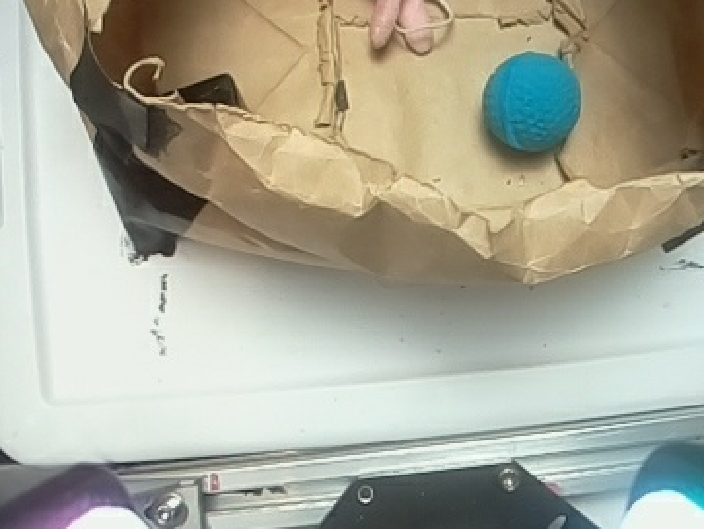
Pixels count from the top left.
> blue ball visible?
Yep
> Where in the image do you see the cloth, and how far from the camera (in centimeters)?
I'd need a view that shows the cloth, and this one doesn't.
